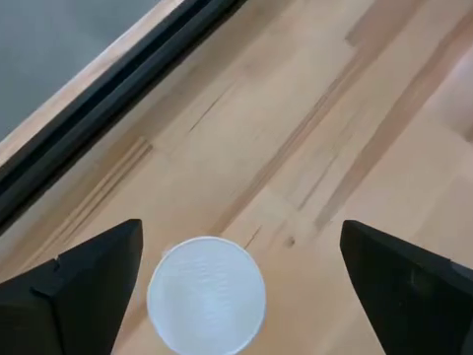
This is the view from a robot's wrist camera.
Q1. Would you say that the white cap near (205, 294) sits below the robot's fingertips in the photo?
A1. Yes.

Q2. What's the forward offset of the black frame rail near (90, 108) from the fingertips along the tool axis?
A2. The black frame rail near (90, 108): 10.0 cm.

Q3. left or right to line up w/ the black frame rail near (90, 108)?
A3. Pretty sure it's left.

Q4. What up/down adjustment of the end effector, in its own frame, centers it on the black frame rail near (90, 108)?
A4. Move the gripper 3.0 cm up.

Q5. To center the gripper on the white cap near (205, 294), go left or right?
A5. Should be left.

